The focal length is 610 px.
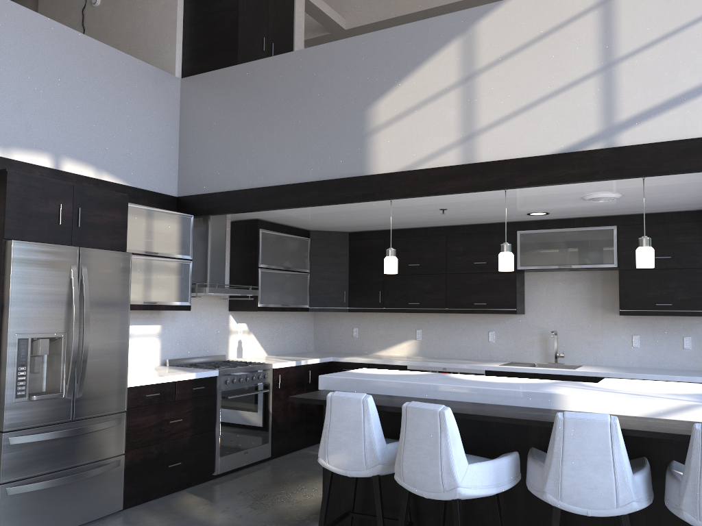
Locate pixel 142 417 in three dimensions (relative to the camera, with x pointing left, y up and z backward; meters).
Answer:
(1.47, -1.03, -4.29)

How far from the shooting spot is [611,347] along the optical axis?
5.79 meters

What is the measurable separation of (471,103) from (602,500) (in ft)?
8.75

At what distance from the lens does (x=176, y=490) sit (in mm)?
4592

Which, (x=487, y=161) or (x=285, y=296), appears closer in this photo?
(x=487, y=161)

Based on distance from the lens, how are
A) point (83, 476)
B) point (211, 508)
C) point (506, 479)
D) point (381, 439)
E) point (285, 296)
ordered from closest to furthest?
point (506, 479) → point (381, 439) → point (83, 476) → point (211, 508) → point (285, 296)

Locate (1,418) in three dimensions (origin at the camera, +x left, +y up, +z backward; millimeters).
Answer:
(1975, -827, -3430)

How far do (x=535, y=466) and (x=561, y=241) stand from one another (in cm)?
332

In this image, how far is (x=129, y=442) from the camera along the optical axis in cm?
418

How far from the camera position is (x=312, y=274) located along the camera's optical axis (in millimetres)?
6767

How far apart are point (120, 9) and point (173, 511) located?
4751 mm

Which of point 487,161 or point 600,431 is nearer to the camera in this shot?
point 600,431

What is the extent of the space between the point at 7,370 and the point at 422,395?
238 cm

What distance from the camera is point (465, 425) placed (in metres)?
3.48

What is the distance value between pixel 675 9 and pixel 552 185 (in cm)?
128

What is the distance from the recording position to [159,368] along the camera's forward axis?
5091 mm

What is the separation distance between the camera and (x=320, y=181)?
472cm

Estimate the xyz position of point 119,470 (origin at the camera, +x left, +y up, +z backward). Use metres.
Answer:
(1.56, -1.33, -4.09)

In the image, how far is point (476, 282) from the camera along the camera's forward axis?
6.14 meters

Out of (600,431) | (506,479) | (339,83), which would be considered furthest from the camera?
(339,83)

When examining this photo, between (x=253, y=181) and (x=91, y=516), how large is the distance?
2.74m

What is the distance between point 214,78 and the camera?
5374mm

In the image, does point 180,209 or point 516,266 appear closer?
point 180,209
